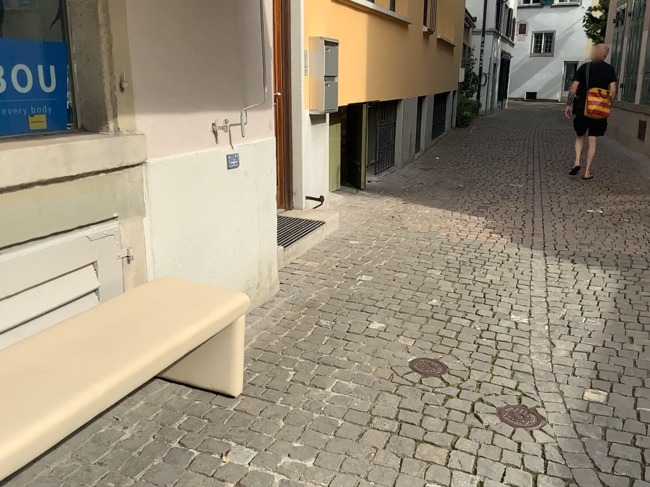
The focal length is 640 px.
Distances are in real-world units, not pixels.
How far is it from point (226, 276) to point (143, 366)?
4.86 feet

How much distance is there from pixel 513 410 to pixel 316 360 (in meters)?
0.97

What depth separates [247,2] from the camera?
134 inches

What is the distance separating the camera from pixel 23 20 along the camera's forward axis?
7.93 feet

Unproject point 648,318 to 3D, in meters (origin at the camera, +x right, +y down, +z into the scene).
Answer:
(1.97, 0.46, 3.86)

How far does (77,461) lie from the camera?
2.29m

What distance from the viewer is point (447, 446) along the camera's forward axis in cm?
250

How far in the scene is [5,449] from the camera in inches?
61.3

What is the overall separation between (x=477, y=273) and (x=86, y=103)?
306 centimetres

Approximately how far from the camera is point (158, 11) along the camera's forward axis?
2.72m

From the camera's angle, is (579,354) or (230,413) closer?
(230,413)

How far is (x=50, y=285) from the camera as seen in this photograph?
2342 mm

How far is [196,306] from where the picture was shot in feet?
8.17

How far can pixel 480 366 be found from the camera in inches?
127

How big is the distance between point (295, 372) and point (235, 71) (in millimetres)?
1595

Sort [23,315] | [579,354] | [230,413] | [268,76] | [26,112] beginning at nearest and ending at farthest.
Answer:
[23,315]
[26,112]
[230,413]
[579,354]
[268,76]

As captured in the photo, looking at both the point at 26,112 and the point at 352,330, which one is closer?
the point at 26,112

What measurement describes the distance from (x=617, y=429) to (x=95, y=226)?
7.62 feet

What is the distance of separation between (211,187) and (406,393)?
1404 mm

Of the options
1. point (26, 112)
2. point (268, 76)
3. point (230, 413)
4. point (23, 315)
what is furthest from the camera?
point (268, 76)

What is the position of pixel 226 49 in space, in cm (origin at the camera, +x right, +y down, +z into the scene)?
(-50, -98, 326)

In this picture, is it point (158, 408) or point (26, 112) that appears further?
point (158, 408)

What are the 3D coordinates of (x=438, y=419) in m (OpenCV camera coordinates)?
(0.49, 0.75, 2.68)
